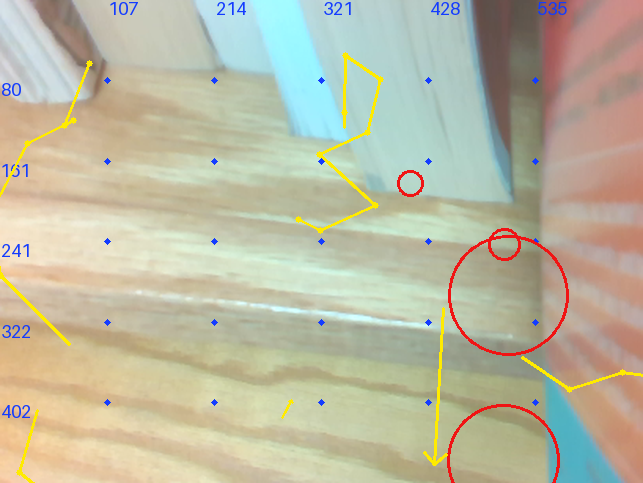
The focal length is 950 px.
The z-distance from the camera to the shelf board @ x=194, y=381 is 0.52 meters.
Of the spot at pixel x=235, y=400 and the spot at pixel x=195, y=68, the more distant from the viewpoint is the spot at pixel x=235, y=400.
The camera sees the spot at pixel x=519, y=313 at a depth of 0.17 meters.
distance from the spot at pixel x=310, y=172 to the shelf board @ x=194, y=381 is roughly 0.35 meters
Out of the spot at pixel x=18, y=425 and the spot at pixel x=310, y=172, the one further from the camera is the spot at pixel x=18, y=425.
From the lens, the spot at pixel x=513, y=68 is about 0.20 meters away.
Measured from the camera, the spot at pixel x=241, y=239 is 0.18 meters away.
